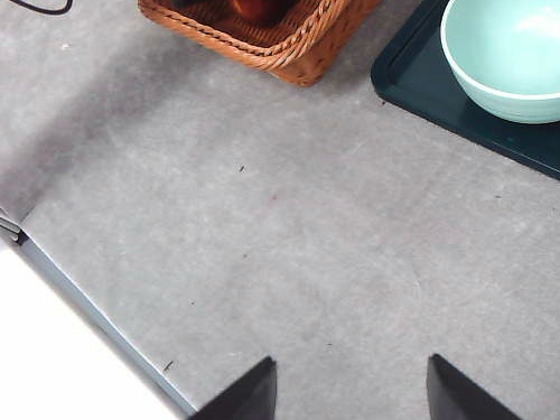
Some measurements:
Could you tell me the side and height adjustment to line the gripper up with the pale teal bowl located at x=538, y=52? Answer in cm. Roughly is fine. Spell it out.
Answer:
Right: thirteen centimetres and up: seven centimetres
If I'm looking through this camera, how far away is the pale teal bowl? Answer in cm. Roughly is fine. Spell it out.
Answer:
Thirty-five centimetres
